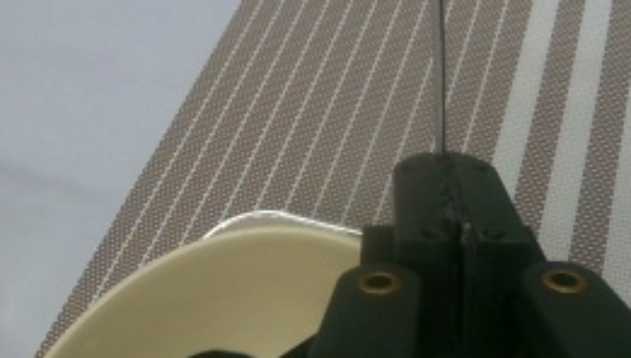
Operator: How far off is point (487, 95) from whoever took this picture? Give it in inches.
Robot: About 8.3 in.
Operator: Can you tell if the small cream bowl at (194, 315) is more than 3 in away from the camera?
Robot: yes
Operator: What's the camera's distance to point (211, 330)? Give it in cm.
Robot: Around 15.4 cm.
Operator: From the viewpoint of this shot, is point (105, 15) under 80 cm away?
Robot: yes
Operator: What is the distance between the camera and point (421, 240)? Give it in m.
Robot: The camera is 0.079 m from point (421, 240).
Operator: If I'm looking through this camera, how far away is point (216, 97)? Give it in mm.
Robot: I'd say 259 mm.
